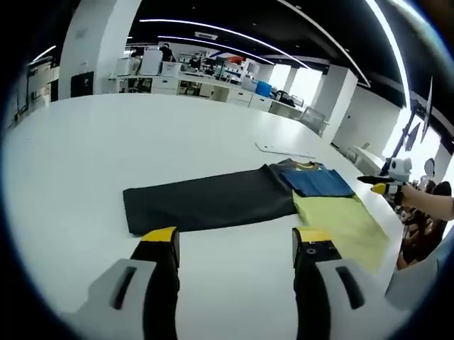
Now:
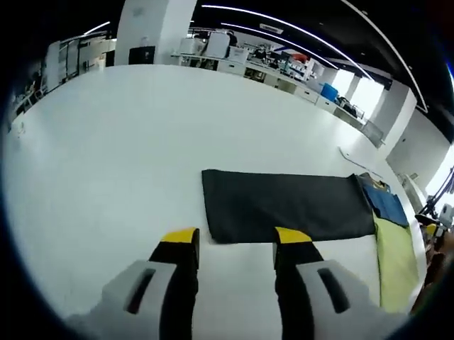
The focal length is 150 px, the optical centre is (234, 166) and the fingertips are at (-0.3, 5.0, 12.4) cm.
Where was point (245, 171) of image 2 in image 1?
[158, 184]
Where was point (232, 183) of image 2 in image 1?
[148, 196]
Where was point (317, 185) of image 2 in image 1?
[222, 182]
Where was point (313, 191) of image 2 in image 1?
[218, 188]
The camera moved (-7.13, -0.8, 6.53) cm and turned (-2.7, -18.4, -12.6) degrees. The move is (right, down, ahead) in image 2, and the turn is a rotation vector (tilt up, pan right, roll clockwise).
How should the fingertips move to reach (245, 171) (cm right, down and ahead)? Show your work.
Match in image 1: (158, 184)
Lens distortion: too large to triangulate
Depth by eye ≈ 20.3 cm
Right of the camera = (x − centre x) × depth ÷ focal length = (245 − 234) × 20.3 ÷ 150 = 1.5 cm
Down from the camera = (y − centre y) × depth ÷ focal length = (171 − 166) × 20.3 ÷ 150 = 0.7 cm
From the fingertips = (right, down, depth) − fingertips = (1.5, 0.7, 20.3) − (-0.3, 5.0, 12.4) = (1.8, -4.3, 7.9) cm
Between the fingers? no
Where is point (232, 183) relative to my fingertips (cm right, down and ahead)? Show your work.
Match in image 1: (148, 196)
Lens distortion: too large to triangulate
Depth by eye ≈ 18.1 cm
Right of the camera = (x − centre x) × depth ÷ focal length = (232 − 234) × 18.1 ÷ 150 = -0.2 cm
Down from the camera = (y − centre y) × depth ÷ focal length = (183 − 166) × 18.1 ÷ 150 = 2.1 cm
From the fingertips = (right, down, depth) − fingertips = (-0.2, 2.1, 18.1) − (-0.3, 5.0, 12.4) = (0.1, -2.9, 5.7) cm
Between the fingers? no
